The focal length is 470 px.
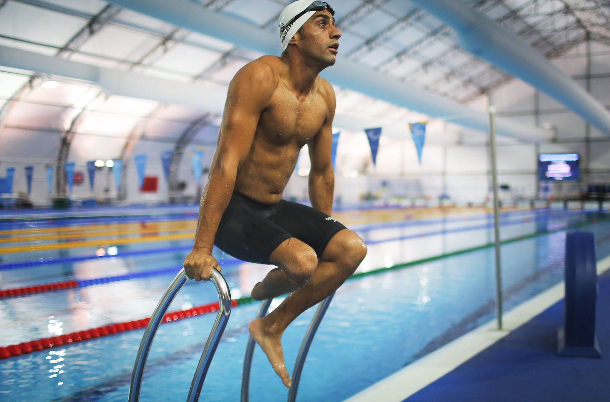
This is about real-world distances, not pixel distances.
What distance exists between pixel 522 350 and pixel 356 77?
33.7 ft

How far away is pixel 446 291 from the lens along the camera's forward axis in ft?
16.3

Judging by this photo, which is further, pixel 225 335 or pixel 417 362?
pixel 225 335

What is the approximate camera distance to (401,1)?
16016 mm

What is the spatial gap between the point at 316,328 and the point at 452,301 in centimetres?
292

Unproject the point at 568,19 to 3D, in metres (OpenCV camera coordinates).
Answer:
(12.49, -8.60, 22.41)

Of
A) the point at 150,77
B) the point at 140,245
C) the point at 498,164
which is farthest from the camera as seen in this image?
the point at 498,164

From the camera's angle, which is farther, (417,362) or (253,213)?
(417,362)

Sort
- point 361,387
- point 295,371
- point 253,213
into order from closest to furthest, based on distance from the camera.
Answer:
1. point 253,213
2. point 295,371
3. point 361,387

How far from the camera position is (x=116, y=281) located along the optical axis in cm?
543

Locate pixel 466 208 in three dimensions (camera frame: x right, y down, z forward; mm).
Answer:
(7864, 387, 22938)

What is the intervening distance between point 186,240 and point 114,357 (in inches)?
269

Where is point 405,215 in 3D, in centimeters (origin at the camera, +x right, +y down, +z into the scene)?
(385, 54, 1802)

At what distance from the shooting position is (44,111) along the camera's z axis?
18.0m

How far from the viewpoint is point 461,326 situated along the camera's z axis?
12.4 ft

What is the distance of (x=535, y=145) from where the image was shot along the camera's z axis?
26.0 meters

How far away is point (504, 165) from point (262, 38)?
20.9 m

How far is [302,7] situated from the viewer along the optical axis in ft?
5.14

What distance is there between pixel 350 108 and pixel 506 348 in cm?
2152

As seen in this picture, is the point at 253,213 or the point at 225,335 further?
the point at 225,335

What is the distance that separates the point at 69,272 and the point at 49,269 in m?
0.43

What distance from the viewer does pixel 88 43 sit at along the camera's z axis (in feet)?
48.9

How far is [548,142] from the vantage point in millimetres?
25625
